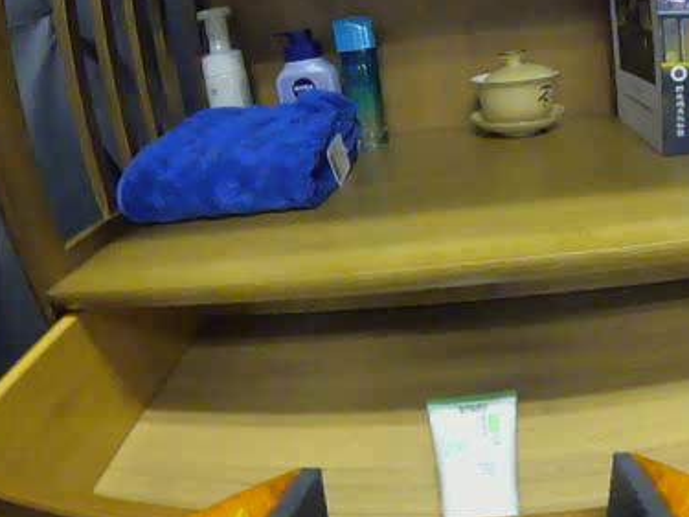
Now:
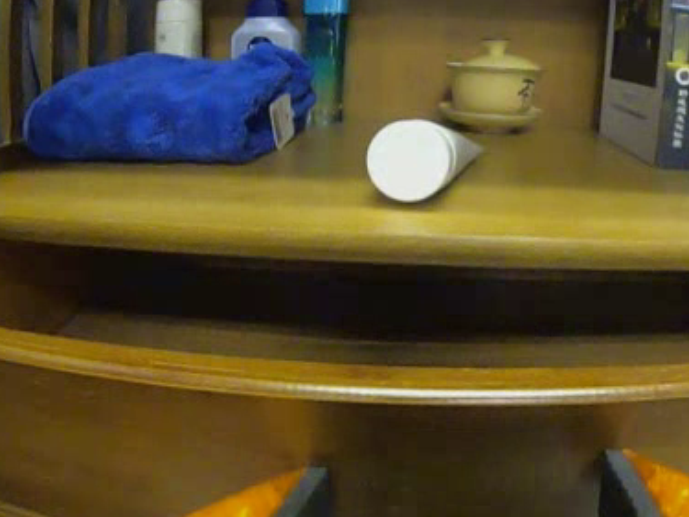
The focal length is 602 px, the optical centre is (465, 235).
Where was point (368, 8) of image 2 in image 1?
[392, 35]
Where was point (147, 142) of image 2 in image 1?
[232, 202]
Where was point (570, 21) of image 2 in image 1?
[577, 19]
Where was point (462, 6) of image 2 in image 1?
[475, 20]
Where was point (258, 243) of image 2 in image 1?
[355, 281]
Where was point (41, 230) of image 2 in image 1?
[173, 292]
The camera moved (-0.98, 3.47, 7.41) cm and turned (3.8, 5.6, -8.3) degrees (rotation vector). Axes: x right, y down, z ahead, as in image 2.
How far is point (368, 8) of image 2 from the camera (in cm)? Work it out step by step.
Same point in image 1: (392, 35)
Lens distortion: too large to triangulate
Depth by eye ≈ 56.5 cm
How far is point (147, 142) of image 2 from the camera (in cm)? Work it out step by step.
Same point in image 1: (232, 202)
Lens distortion: too large to triangulate
Depth by eye ≈ 33.6 cm
